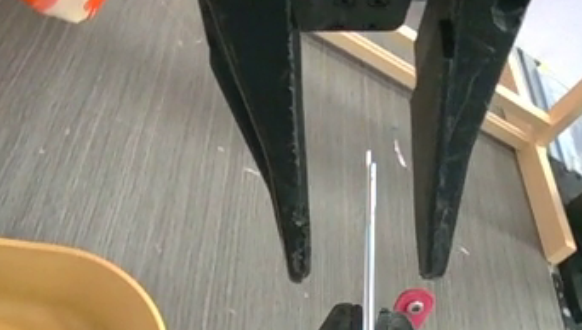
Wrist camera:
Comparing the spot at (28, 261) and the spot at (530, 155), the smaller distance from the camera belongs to the spot at (28, 261).
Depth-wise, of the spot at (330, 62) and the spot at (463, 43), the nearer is the spot at (463, 43).
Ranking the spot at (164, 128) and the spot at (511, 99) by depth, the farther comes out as the spot at (511, 99).
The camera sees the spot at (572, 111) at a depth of six hundred thirty-eight millimetres.
